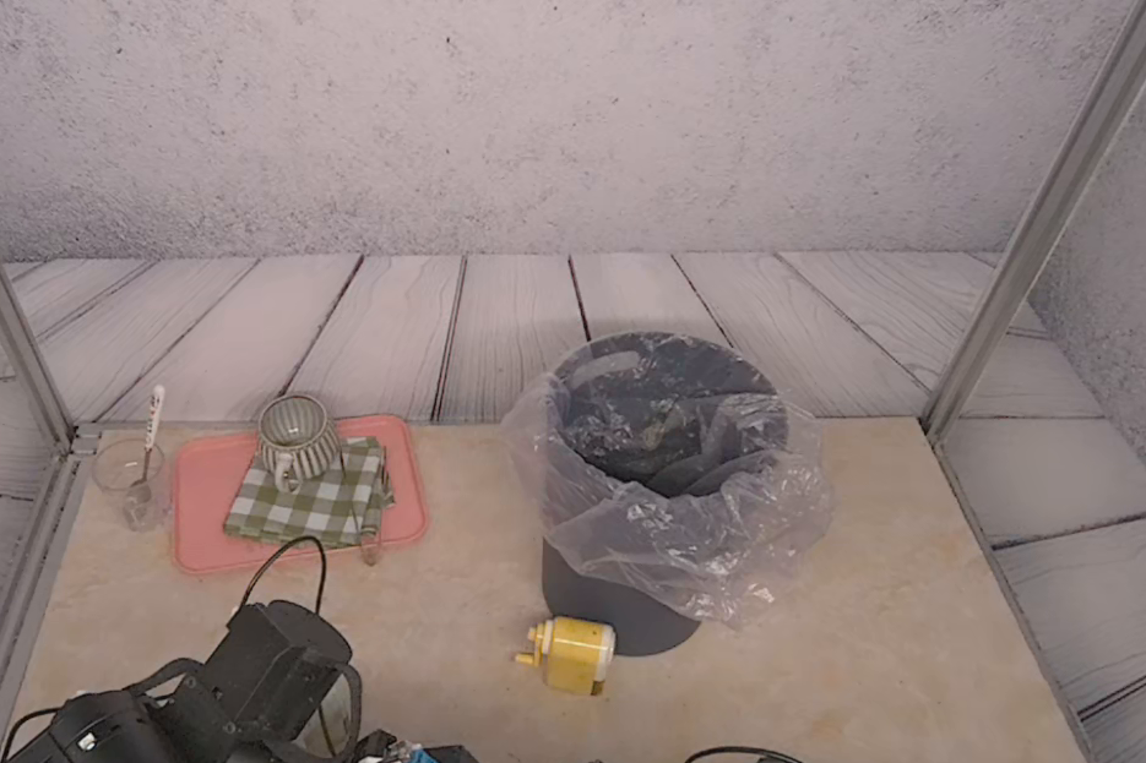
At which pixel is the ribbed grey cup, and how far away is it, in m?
(299, 446), 1.112 m
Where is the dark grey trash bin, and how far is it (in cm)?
(661, 450), 97.4 cm
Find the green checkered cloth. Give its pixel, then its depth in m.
(348, 503), 1.127 m
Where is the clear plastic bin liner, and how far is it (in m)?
(668, 457), 0.991 m
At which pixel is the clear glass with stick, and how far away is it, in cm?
(134, 467), 112.6 cm
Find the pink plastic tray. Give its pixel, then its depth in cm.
(210, 468), 118.8 cm
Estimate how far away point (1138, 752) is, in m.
0.920
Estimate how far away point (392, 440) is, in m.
1.222
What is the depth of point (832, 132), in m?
0.971
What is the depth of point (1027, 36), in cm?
89.5
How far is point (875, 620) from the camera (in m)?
1.045
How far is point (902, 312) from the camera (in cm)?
114.4
